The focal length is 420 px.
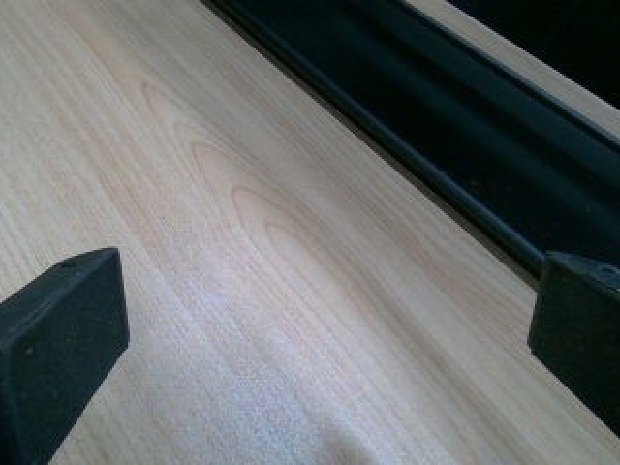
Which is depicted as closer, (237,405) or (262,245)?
(237,405)

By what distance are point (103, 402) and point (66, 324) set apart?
81 millimetres

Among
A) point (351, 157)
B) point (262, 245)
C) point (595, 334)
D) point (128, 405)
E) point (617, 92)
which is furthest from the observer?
point (617, 92)

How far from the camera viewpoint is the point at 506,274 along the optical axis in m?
0.24

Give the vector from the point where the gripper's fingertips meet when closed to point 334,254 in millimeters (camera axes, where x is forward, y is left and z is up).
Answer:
(97, -8, -4)

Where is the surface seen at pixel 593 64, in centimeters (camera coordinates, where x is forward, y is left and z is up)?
(171.3, -112.3, 66.5)

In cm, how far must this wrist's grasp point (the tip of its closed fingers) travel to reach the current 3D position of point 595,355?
6.1

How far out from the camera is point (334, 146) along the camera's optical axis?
10.69 inches

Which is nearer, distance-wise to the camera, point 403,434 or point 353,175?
point 403,434

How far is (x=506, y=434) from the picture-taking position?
6.88 inches

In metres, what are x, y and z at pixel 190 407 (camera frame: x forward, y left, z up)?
(0.138, 0.040, -0.058)

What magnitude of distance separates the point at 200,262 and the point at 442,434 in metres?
0.12

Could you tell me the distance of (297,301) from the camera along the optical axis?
0.18m

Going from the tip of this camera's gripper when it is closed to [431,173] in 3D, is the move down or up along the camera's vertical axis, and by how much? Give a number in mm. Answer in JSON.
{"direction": "up", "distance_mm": 43}

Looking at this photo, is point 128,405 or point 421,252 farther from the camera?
point 421,252

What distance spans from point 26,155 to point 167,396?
0.13m

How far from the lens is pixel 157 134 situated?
225mm

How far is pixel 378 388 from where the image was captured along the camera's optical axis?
0.17 metres

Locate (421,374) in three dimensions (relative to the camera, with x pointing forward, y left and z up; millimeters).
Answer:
(180, -47, -60)

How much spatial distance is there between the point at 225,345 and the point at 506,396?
0.12 metres

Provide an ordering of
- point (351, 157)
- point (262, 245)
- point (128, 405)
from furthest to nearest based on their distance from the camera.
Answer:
point (351, 157) > point (262, 245) > point (128, 405)

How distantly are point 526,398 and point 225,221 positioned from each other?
157 millimetres

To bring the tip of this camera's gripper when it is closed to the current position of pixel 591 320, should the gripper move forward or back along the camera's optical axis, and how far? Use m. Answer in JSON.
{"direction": "back", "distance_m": 0.034}

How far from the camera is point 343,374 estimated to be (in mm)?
167

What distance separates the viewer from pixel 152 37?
0.951 ft

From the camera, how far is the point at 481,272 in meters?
0.23

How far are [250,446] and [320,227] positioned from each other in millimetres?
113
